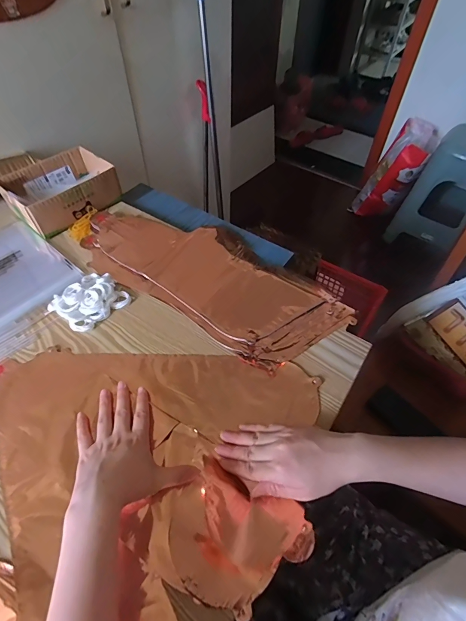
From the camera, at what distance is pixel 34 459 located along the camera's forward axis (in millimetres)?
396

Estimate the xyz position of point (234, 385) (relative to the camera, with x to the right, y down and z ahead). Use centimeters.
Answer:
(0.3, 10.2, 45.3)

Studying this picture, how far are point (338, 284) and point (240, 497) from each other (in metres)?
0.752

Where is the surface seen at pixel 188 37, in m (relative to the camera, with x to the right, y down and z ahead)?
(-0.126, -0.766, 0.943)

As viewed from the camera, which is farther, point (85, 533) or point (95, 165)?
point (95, 165)

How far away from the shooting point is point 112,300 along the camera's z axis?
0.523 meters

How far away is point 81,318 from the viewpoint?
507 millimetres

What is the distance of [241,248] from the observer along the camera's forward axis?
629mm

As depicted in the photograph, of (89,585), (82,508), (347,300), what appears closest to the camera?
(89,585)

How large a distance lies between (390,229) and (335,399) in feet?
5.631

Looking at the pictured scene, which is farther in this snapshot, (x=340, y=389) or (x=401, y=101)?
(x=401, y=101)

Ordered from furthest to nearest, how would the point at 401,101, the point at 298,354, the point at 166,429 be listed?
the point at 401,101 > the point at 298,354 > the point at 166,429

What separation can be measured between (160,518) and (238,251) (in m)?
0.442

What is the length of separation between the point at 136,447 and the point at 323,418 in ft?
0.754

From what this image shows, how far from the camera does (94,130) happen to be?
870 millimetres

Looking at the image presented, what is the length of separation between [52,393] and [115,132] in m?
0.766

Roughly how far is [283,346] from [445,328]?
1.699 ft

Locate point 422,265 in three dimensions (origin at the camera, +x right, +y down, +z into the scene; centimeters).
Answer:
(106.9, -25.3, 189.2)

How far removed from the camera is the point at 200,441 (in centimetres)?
40.8

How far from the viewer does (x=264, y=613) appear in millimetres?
410

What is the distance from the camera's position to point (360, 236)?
6.648 feet

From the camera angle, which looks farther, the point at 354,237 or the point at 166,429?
the point at 354,237

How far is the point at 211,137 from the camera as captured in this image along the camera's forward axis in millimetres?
1158
